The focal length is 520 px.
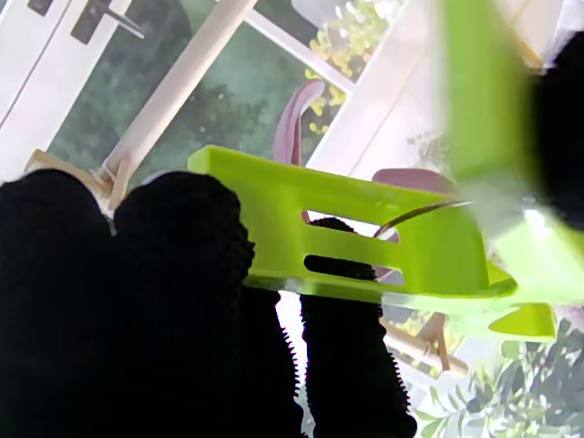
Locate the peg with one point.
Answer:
(397, 236)

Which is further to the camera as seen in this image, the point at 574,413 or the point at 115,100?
the point at 574,413

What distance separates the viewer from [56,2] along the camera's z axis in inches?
17.91

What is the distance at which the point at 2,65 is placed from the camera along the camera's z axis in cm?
45.5

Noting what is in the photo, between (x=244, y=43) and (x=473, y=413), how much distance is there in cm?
53.9

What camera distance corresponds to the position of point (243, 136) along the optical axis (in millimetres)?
505

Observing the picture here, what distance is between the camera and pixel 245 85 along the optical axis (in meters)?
0.50

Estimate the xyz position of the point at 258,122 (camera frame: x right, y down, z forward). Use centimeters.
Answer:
(-3.3, -9.3, 50.5)

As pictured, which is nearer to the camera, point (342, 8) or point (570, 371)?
point (342, 8)

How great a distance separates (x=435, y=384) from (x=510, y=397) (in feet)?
0.39

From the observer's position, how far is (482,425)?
2.234 feet

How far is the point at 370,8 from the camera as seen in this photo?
50.9 centimetres

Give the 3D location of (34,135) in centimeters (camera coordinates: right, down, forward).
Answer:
(-23.5, -7.6, 47.0)

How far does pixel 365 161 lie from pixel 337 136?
40 millimetres

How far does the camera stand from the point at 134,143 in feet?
0.91

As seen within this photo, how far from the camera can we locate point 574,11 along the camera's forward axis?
569mm

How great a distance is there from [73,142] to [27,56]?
81 mm
